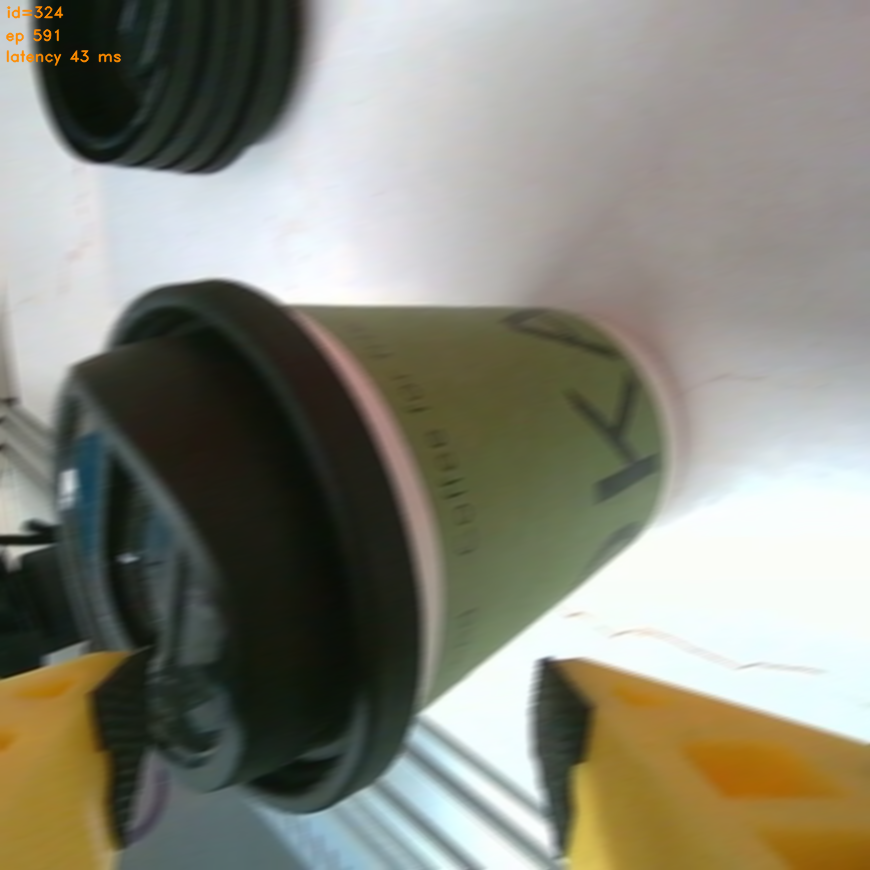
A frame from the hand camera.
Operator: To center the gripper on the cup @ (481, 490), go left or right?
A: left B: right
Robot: B
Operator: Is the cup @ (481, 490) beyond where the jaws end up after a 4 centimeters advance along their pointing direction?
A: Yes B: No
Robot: B
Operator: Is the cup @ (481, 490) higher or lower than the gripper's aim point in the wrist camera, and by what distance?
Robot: Up 1.8 centimeters
